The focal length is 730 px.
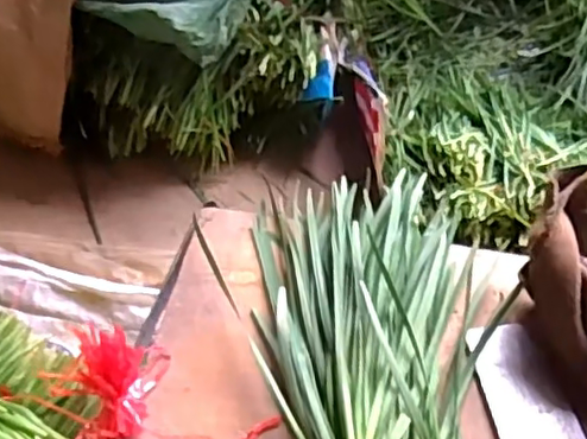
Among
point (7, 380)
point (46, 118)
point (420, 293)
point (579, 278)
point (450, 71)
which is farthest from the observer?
point (450, 71)

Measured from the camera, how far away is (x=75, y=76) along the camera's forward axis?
1.075 m

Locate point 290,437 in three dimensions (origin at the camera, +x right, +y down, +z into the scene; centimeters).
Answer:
(-0.3, 18.8, 61.9)

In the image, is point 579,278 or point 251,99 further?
point 251,99

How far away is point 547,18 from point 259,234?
0.886m

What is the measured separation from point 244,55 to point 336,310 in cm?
56.9

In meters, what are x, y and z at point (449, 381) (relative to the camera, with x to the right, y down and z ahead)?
(0.138, 0.144, 0.647)

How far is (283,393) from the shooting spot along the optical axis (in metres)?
0.630

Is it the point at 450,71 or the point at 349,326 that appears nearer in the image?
the point at 349,326

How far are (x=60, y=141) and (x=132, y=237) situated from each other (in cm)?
19.0

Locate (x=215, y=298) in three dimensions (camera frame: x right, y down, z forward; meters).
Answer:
(-0.077, 0.078, 0.718)

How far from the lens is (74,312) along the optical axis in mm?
978

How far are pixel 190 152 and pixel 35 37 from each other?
0.886ft

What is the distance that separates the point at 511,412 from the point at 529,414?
16 millimetres

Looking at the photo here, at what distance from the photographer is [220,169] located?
1151 mm

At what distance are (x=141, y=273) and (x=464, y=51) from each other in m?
0.718

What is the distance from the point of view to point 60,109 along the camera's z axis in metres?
1.096

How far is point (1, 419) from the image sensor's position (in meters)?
0.651

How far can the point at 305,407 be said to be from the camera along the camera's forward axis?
0.614 metres

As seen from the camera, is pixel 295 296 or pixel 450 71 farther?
pixel 450 71

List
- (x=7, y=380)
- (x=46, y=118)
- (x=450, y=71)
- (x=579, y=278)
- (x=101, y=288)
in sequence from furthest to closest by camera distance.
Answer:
(x=450, y=71), (x=46, y=118), (x=101, y=288), (x=7, y=380), (x=579, y=278)

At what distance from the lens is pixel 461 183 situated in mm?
1028

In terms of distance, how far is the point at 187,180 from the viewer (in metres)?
1.158
